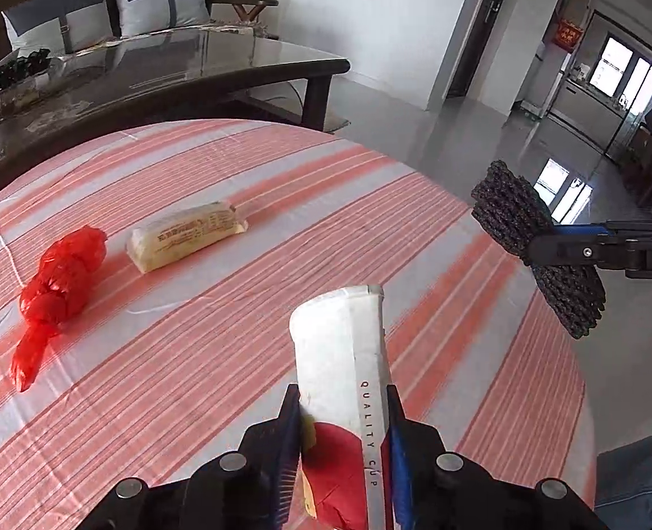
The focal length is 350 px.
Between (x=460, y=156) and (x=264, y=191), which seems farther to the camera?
(x=460, y=156)

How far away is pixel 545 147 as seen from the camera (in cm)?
266.6

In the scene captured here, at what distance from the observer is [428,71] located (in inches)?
83.12

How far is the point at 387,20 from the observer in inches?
80.69

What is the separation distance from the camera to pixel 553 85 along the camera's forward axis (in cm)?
326.5

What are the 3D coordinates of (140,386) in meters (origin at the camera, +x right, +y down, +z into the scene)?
(-0.109, 0.067, 0.173)

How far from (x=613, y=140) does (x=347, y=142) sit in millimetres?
5488

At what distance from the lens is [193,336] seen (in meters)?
0.205

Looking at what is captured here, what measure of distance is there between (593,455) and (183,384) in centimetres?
29.7

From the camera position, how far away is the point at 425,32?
1958 mm

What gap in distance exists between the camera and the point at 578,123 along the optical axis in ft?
12.814

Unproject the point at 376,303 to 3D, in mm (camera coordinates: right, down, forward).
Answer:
(15, 11, 102)

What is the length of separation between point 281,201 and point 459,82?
326.4cm

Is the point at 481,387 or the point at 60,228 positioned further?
the point at 60,228

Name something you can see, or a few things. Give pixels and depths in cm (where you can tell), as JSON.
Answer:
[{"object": "crumpled red plastic bag", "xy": [60, 287], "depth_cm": 17.9}, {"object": "pale snack packet", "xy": [185, 236], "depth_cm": 24.1}, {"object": "dark glass-topped table", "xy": [117, 82]}, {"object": "striped tablecloth", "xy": [174, 389], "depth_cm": 17.7}]

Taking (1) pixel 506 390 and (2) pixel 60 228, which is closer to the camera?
(1) pixel 506 390

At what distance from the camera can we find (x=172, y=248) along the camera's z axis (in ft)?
0.770

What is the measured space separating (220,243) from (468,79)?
142.23 inches
